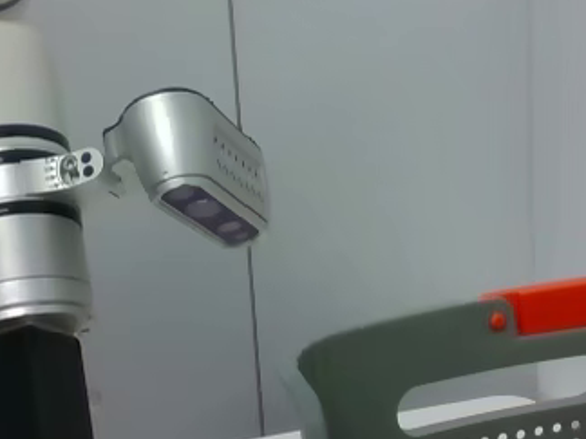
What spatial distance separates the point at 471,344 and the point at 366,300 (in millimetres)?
324

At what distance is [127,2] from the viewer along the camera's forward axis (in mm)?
753

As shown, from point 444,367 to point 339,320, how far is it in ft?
1.076

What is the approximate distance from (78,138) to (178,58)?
0.091 m

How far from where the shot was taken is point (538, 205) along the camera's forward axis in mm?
851

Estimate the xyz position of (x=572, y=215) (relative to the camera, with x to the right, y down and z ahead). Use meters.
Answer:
(0.203, -0.003, 0.807)

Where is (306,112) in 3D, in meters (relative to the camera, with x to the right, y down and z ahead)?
(0.010, -0.079, 0.811)

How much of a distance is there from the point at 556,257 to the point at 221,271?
255 millimetres

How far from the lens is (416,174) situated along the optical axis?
84.8 centimetres

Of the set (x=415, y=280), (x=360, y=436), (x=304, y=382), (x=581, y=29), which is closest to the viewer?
(x=304, y=382)

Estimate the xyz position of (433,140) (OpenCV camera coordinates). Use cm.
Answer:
(10.7, -6.1, 84.2)

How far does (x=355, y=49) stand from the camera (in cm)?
80.4

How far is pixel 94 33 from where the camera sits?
2.478ft

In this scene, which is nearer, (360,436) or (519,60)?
(360,436)

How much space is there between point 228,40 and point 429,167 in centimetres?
18.8

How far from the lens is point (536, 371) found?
0.916m

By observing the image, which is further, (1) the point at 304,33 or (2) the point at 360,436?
(1) the point at 304,33

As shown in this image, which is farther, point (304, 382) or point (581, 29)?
point (581, 29)

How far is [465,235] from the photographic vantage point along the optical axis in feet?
2.869

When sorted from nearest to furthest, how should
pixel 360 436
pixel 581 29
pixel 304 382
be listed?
1. pixel 304 382
2. pixel 360 436
3. pixel 581 29

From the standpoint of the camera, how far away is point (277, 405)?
34.73 inches

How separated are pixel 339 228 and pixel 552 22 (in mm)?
219

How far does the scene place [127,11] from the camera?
2.476ft
